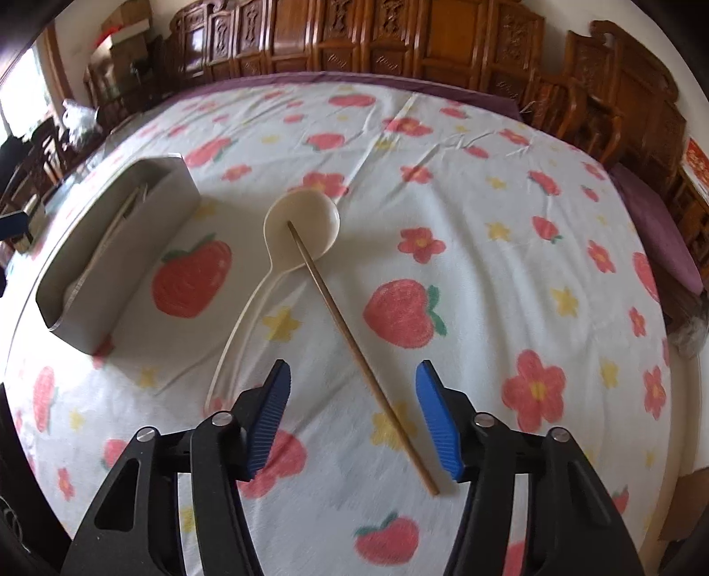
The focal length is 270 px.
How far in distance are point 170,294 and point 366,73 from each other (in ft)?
3.578

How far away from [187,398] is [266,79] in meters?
1.273

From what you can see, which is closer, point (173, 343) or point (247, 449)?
point (247, 449)

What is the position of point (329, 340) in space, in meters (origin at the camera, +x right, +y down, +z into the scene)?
(-0.014, 0.025, 0.164)

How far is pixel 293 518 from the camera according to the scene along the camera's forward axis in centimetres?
11.1

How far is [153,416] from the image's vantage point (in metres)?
0.136

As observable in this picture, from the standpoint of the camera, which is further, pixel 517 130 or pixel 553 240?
pixel 517 130

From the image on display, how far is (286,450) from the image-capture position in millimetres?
131

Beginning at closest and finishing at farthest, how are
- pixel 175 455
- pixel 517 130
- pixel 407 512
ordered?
pixel 175 455 → pixel 407 512 → pixel 517 130

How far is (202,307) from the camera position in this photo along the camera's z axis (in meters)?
0.178

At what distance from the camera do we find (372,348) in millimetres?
161

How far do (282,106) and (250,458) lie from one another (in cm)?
48.9

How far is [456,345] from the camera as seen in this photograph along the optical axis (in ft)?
0.526

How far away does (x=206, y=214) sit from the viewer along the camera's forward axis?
0.229 meters

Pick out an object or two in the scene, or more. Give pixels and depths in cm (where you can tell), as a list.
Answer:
- loose chopstick [356, 354]: 15.9 cm
- tin [115, 248]

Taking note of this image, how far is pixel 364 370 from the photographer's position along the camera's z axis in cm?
15.4

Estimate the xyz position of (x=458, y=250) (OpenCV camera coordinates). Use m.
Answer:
(0.082, -0.037, 0.198)

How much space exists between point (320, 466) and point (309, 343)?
0.074 metres
